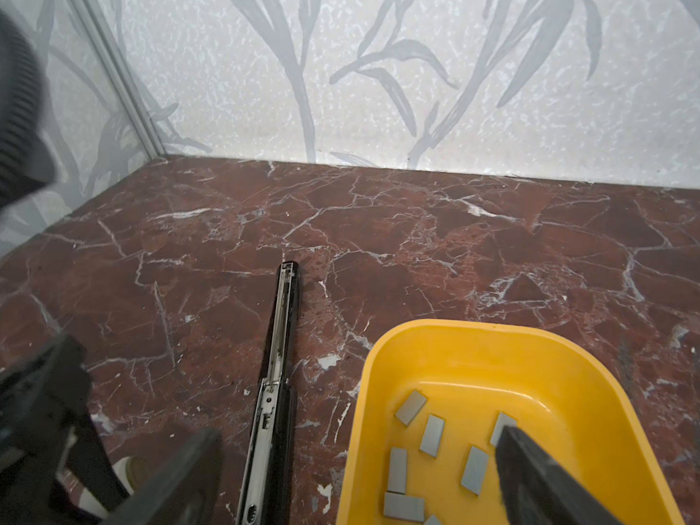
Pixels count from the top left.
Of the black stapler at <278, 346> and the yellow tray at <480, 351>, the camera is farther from the black stapler.
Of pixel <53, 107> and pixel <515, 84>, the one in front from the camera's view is pixel <515, 84>.
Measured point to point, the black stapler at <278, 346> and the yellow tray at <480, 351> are 0.174 m apart.
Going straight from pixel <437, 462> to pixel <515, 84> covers 0.487 m.
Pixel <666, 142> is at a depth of 0.454 m.
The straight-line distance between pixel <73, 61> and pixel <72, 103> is 0.070 m.
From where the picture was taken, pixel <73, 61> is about 0.598 m away.
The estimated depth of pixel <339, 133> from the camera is 0.606 m.
